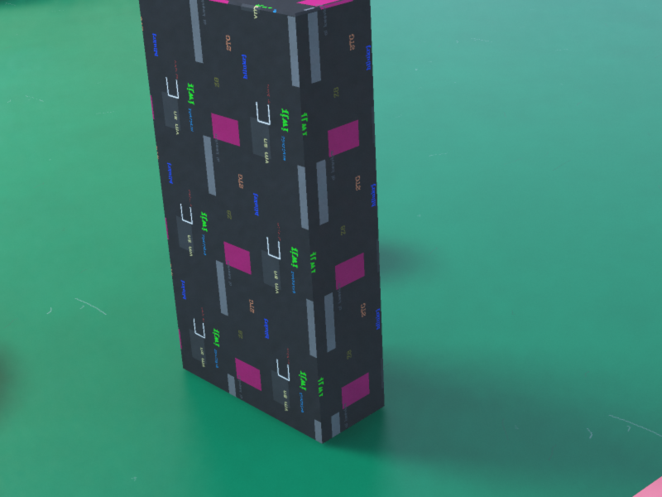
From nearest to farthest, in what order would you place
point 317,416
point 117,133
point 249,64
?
point 249,64
point 317,416
point 117,133

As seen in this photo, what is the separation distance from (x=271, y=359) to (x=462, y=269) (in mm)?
161

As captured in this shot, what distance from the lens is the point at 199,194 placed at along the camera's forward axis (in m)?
0.443

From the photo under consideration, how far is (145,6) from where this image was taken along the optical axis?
42.8cm

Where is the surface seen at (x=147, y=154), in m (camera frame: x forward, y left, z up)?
(0.757, 0.123, 0.063)

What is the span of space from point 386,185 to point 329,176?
286 millimetres

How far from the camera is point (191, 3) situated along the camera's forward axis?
16.02 inches

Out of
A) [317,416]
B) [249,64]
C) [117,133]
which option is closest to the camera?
[249,64]

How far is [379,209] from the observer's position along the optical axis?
0.651 metres

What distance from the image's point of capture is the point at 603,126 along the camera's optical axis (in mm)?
763

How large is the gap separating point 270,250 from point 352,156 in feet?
0.157

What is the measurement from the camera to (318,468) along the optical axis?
0.426 meters

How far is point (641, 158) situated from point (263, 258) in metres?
0.359

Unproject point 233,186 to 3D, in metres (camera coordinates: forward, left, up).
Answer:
(0.425, 0.037, 0.023)

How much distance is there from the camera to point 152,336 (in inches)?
20.72

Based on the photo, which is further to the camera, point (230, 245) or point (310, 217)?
point (230, 245)

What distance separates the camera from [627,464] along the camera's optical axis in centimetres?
41.9

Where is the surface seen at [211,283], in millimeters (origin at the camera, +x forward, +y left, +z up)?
(458, 48, -14)

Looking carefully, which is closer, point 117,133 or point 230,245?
point 230,245

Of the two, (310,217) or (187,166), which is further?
(187,166)

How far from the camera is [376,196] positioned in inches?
16.64

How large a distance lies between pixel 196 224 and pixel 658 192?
316 millimetres

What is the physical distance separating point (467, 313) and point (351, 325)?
0.114m
